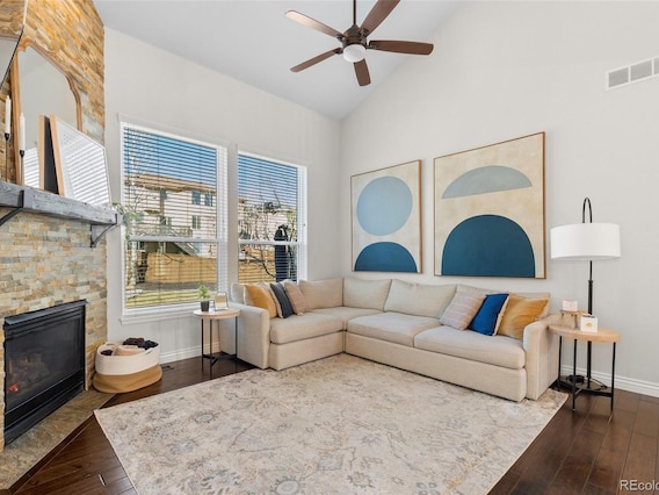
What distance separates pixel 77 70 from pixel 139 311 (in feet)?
7.54

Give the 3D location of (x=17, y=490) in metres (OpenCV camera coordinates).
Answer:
(-1.60, 1.25, 1.82)

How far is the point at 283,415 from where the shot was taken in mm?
2659

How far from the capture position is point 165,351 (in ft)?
12.8

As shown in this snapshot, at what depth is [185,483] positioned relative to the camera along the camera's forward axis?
188cm

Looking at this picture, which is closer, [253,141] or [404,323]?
[404,323]

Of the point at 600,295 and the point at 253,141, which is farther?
the point at 253,141

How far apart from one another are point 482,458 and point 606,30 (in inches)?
148

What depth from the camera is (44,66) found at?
8.88 ft

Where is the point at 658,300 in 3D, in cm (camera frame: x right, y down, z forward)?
(276, 44, 306)

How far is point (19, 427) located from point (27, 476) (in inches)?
21.5

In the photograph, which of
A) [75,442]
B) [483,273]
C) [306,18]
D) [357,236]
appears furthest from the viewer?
[357,236]

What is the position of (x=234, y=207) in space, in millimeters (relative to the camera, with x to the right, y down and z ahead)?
(-1189, -502, 4496)

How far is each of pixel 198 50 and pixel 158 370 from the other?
339cm

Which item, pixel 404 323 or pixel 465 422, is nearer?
pixel 465 422

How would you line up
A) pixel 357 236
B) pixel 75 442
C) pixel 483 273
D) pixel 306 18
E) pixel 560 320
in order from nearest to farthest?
pixel 75 442 < pixel 306 18 < pixel 560 320 < pixel 483 273 < pixel 357 236

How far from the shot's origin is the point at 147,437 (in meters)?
2.33

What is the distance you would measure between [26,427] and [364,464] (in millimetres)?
2262

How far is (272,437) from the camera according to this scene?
7.70ft

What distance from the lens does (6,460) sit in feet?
6.81

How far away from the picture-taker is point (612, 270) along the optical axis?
3.28 m

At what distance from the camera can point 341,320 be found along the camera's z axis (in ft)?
13.9

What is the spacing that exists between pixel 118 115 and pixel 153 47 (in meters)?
0.87
